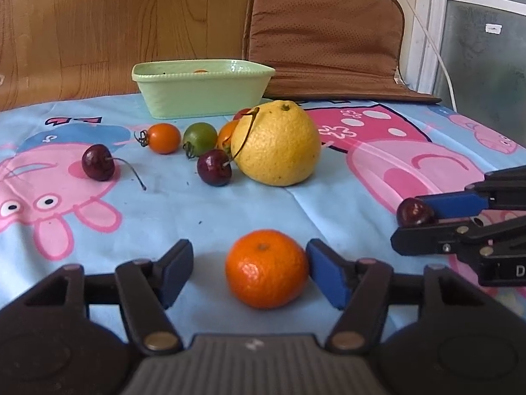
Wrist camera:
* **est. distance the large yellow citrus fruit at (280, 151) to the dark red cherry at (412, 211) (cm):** 9.7
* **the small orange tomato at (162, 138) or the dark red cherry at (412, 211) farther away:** small orange tomato
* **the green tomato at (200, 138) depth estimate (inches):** 10.3
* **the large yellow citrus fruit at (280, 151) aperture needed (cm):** 6.2
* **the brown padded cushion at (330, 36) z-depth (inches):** 22.9
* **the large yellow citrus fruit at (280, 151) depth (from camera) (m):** 0.214
